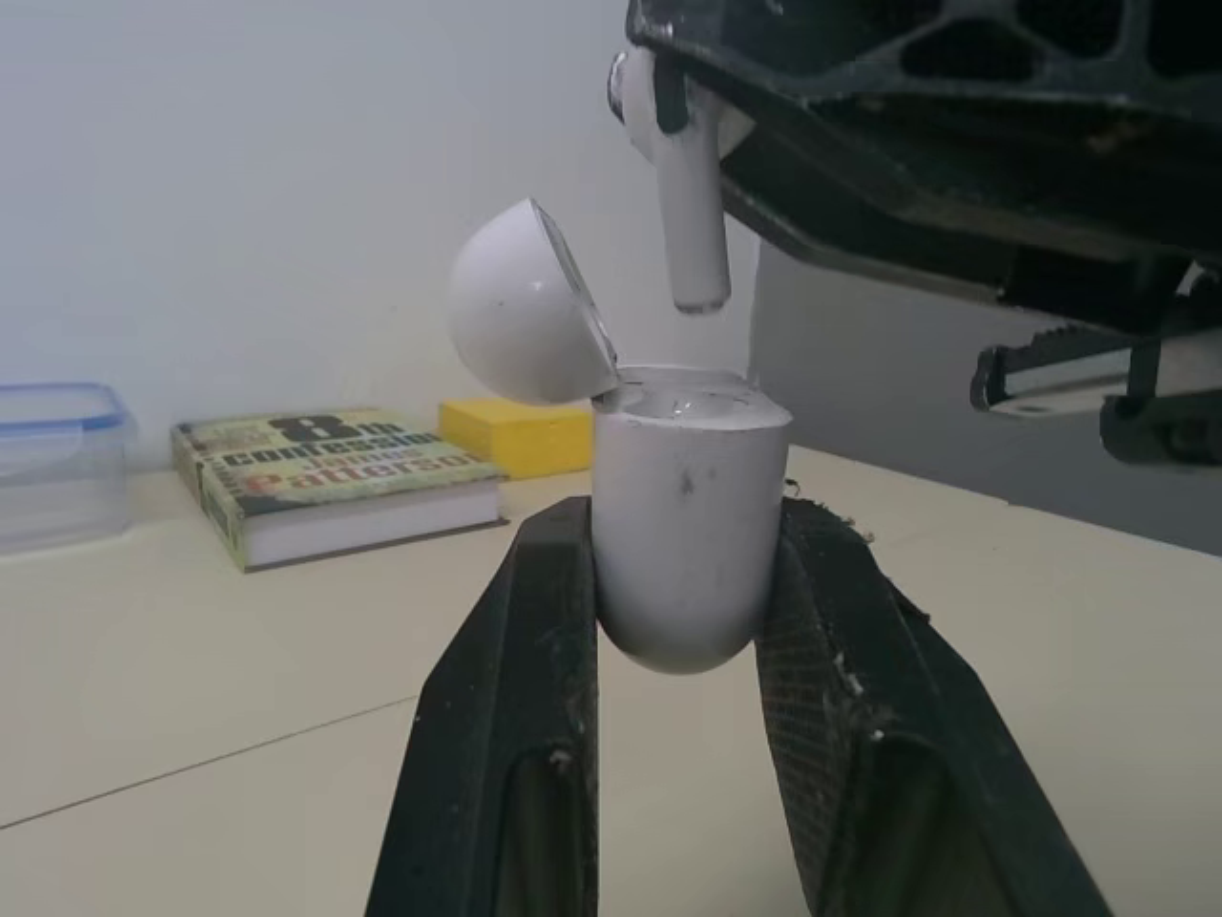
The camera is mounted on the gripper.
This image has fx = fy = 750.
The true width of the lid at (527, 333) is 1.4 cm.
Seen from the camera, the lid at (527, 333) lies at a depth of 7.1 cm.
